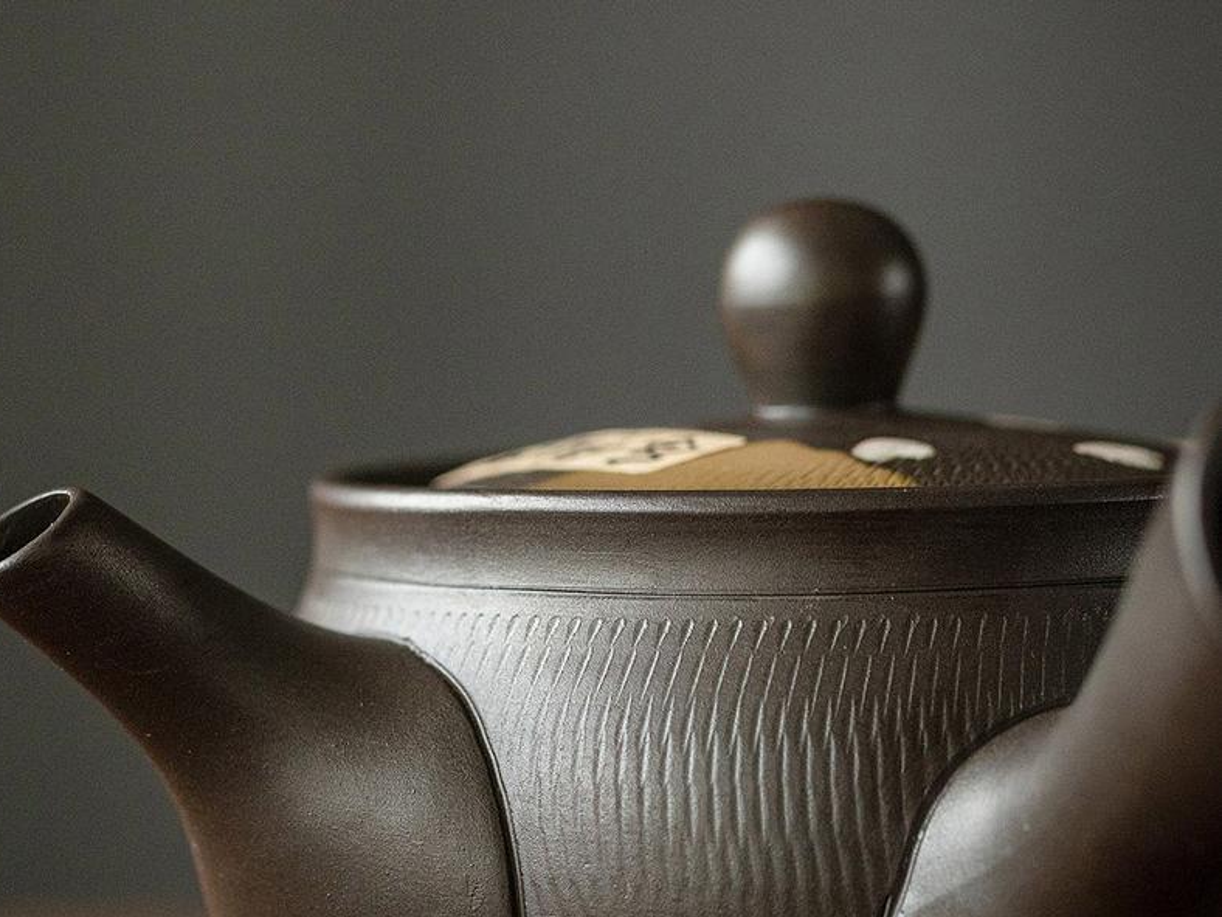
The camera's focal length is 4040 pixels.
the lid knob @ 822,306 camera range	14.4 inches
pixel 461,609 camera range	13.6 inches
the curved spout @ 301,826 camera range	13.5 inches
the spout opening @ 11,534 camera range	13.4 inches
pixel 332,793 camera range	13.5 inches
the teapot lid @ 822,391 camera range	14.5 inches
